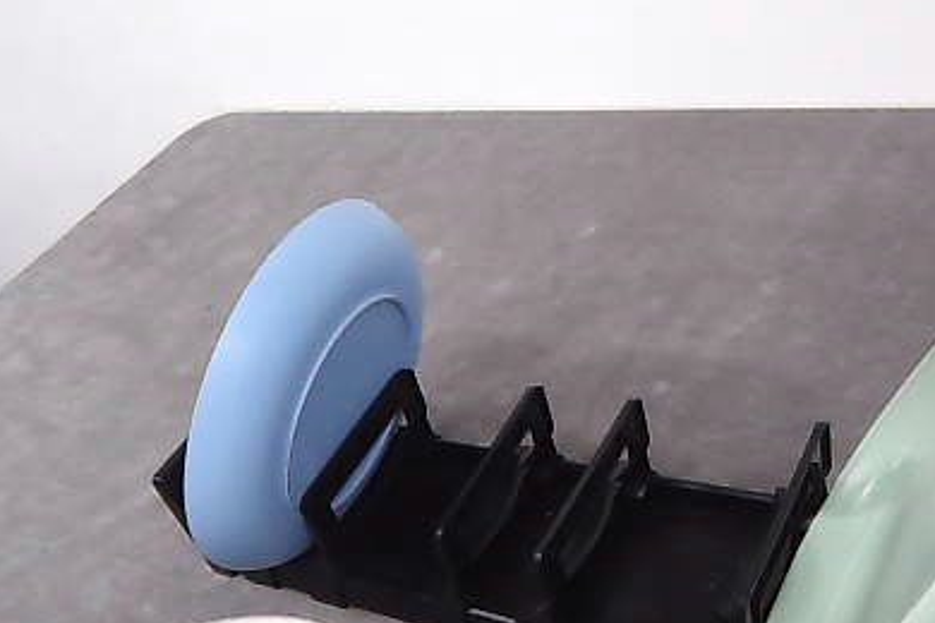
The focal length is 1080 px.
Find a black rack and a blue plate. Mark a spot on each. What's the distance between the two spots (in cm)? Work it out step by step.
Black rack: pixel (629, 573), depth: about 53.0 cm
Blue plate: pixel (324, 322), depth: about 49.0 cm
Difference in the image plane: about 18.7 cm
Depth difference = 53.0 - 49.0 = 4.0 cm
Total distance = sqrt(difference in the image plane^2 + depth difference^2) = sqrt(18.7^2 + 4.0^2) = 19.1 cm
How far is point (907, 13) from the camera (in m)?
0.691
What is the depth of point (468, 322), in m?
0.726
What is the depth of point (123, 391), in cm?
80.5
